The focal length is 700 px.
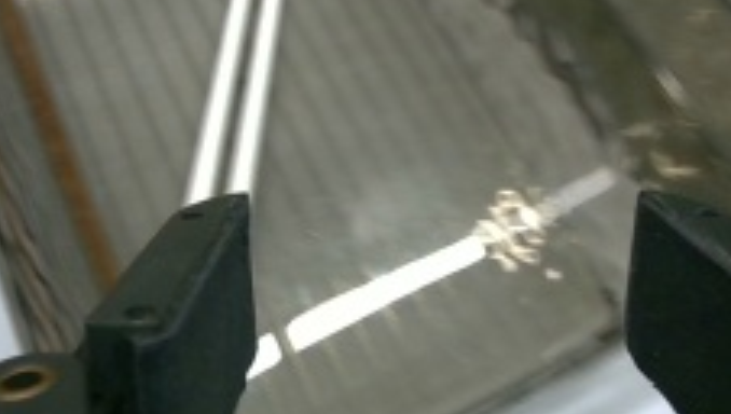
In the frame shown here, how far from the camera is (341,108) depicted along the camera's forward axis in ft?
0.80

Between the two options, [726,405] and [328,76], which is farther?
[328,76]

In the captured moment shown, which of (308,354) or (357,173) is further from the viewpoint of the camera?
(357,173)

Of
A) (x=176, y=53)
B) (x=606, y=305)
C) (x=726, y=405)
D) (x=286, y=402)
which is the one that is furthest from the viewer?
(x=176, y=53)

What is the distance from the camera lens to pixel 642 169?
0.25m

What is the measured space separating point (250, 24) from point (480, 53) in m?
0.08

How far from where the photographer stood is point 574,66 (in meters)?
0.26

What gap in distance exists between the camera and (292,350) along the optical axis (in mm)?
208

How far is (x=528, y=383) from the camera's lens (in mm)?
212

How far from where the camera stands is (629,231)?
0.774 ft

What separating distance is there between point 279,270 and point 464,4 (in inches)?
4.95

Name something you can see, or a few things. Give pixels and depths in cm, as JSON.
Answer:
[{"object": "pale chopsticks", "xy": [244, 63], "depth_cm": 24.2}]

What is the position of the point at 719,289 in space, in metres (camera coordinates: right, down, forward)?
(0.041, 0.010, 0.080)

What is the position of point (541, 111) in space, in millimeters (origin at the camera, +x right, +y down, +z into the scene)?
(64, -34, 251)

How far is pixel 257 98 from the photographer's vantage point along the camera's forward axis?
0.24 meters

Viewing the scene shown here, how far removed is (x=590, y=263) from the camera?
0.23m

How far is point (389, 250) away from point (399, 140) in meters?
0.04

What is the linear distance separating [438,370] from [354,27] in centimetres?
12.7
